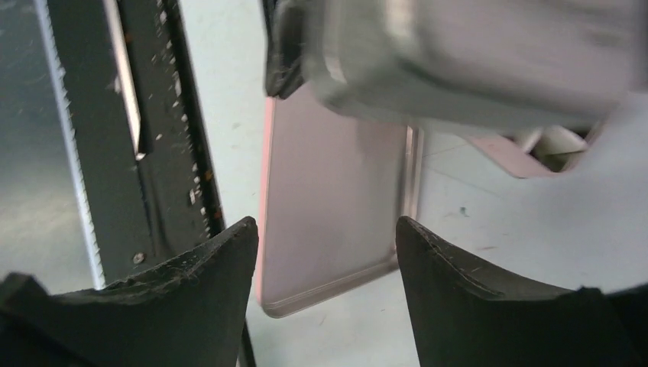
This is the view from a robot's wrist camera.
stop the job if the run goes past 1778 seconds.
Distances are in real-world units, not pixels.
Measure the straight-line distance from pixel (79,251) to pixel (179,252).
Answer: 10.5 centimeters.
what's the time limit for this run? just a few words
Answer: 1778 seconds
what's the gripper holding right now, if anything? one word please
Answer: nothing
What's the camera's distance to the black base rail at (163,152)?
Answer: 34.6 centimeters.
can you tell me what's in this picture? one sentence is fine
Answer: two black gripper fingers point at a pale work surface with a flat pinkish-grey rimmed piece on it, a dark rail along the left, a blurry grey object at the top and part of an open box at the upper right.
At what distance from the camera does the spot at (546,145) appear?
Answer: 34.1 centimeters.
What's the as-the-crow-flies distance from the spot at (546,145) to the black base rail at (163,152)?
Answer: 40.2 centimeters.
